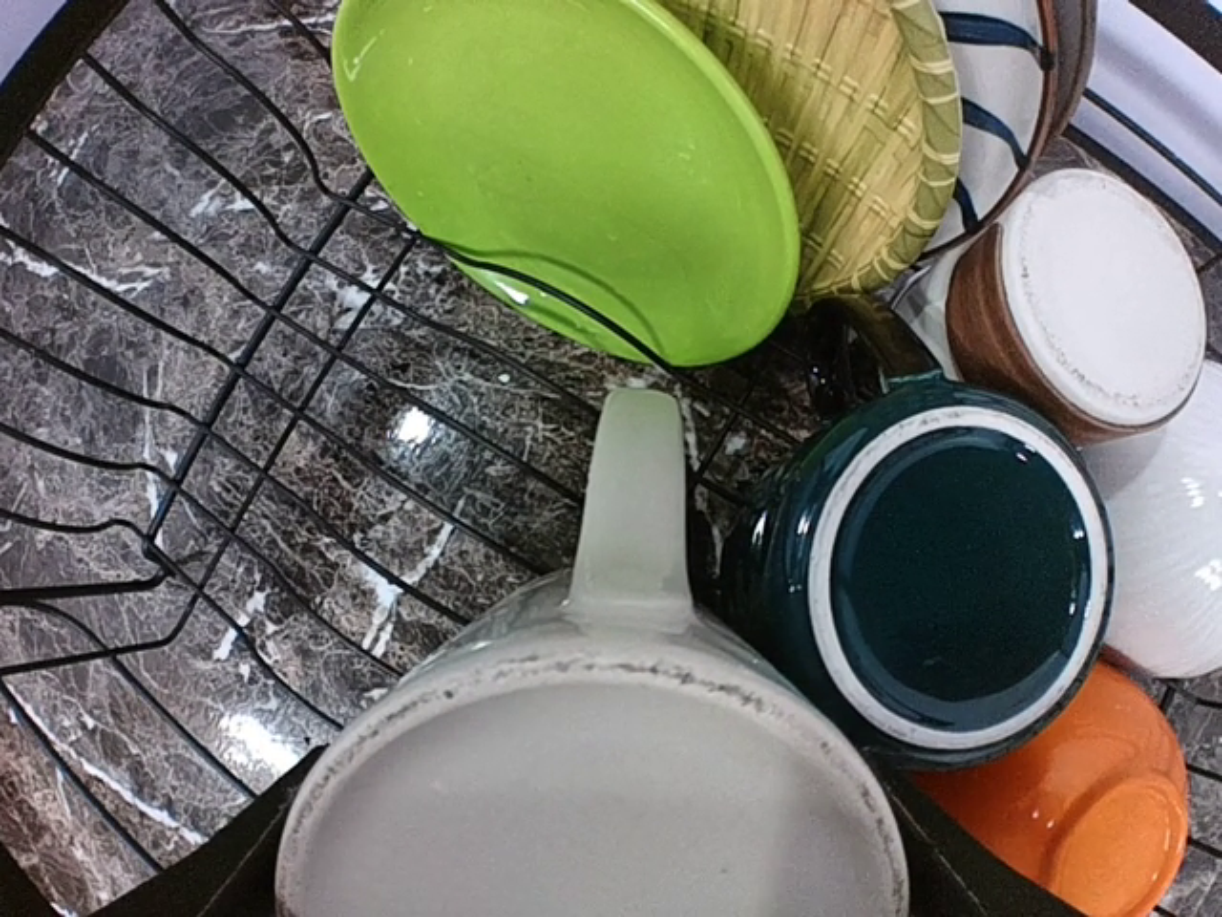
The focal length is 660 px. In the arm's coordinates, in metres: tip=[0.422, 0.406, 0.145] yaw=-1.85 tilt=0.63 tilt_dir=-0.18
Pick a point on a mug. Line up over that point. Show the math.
Mug: at (919, 572)
Spot straight below the gripper: (595, 792)
Gap right in the image ≈ 0.061 m
Gap up in the image ≈ 0.033 m
Image right, in the arm's axes = (cos(yaw), sin(yaw)) = (cos(-1.85), sin(-1.85)) = (-0.276, -0.961)
Image up, in the arm's axes = (-sin(yaw), cos(yaw)) = (0.961, -0.276)
Move = gap right × image right + gap up × image up = 0.061 × (-0.276, -0.961) + 0.033 × (0.961, -0.276) = (0.015, -0.068) m
New position = tip + move = (0.422, 0.406) + (0.015, -0.068) = (0.437, 0.338) m
Length of the move = √(0.015² + (-0.068)²) = 0.070 m
Already lined up (within 0.02 m)? 0.070 ≥ 0.02, so no
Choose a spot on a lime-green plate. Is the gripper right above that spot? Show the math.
Lime-green plate: at (566, 142)
Spot straight below the gripper: (595, 792)
Gap right in the image ≈ -0.011 m
Gap up in the image ≈ 0.147 m
Image right, in the arm's axes = (cos(yaw), sin(yaw)) = (cos(-1.85), sin(-1.85)) = (-0.276, -0.961)
Image up, in the arm's axes = (-sin(yaw), cos(yaw)) = (0.961, -0.276)
Move = gap right × image right + gap up × image up = -0.011 × (-0.276, -0.961) + 0.147 × (0.961, -0.276) = (0.144, -0.030) m
New position = tip + move = (0.422, 0.406) + (0.144, -0.030) = (0.566, 0.376) m
Length of the move = √(0.144² + (-0.030)²) = 0.147 m
Lined up (within 0.02 m)? 0.147 ≥ 0.02, so no
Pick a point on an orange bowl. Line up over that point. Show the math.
Orange bowl: at (1083, 810)
Spot straight below the gripper: (595, 792)
Gap right in the image ≈ 0.129 m
Gap up in the image ≈ -0.038 m
Image right, in the arm's axes = (cos(yaw), sin(yaw)) = (cos(-1.85), sin(-1.85)) = (-0.276, -0.961)
Image up, in the arm's axes = (-sin(yaw), cos(yaw)) = (0.961, -0.276)
Move = gap right × image right + gap up × image up = 0.129 × (-0.276, -0.961) + (-0.038) × (0.961, -0.276) = (-0.072, -0.113) m
New position = tip + move = (0.422, 0.406) + (-0.072, -0.113) = (0.350, 0.293) m
Length of the move = √((-0.072)² + (-0.113)²) = 0.134 m
Already lined up (within 0.02 m)? 0.134 ≥ 0.02, so no
